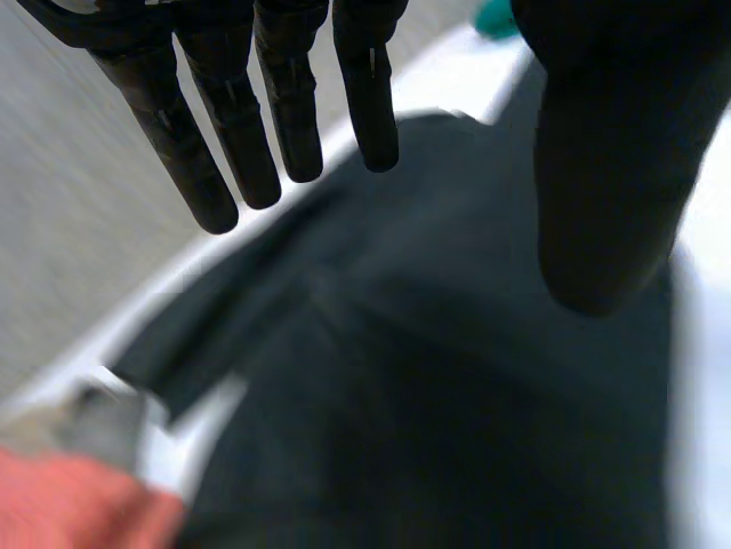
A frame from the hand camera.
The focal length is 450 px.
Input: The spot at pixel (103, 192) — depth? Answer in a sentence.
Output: In camera coordinates, the spot at pixel (103, 192) has a depth of 0.649 m.
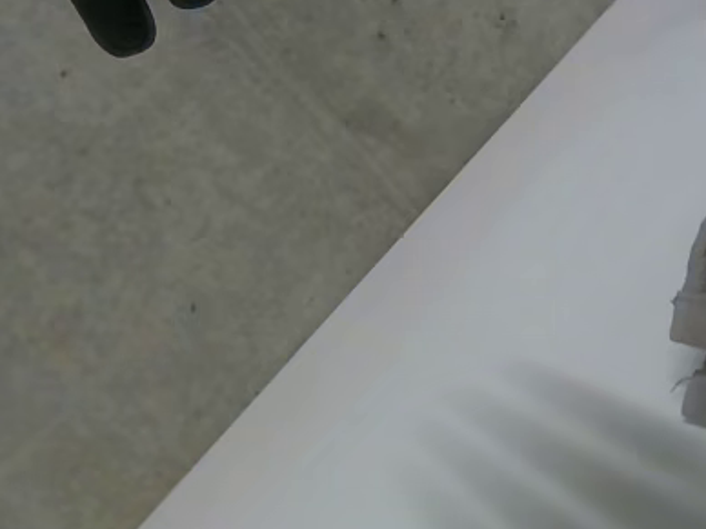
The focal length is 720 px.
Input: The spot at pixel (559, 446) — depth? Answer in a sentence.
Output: In camera coordinates, the spot at pixel (559, 446) has a depth of 0.314 m.
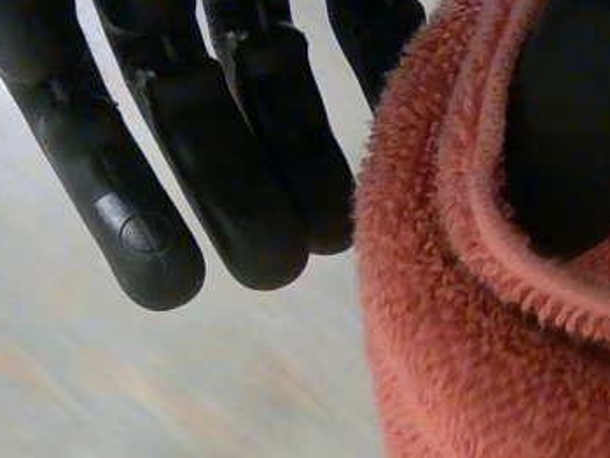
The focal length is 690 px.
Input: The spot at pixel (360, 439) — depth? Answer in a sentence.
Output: In camera coordinates, the spot at pixel (360, 439) has a depth of 0.483 m.
